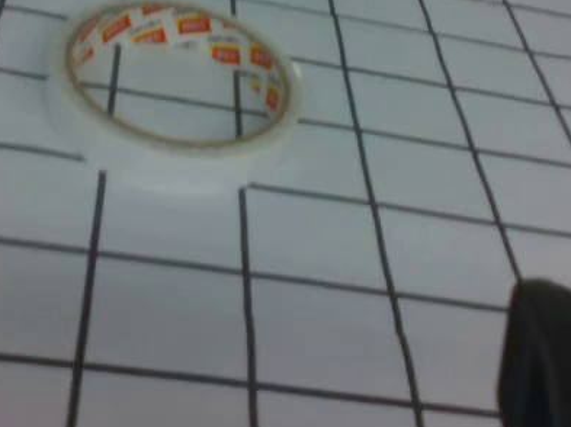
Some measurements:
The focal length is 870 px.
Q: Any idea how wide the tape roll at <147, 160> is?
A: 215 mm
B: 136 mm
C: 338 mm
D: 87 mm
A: D: 87 mm
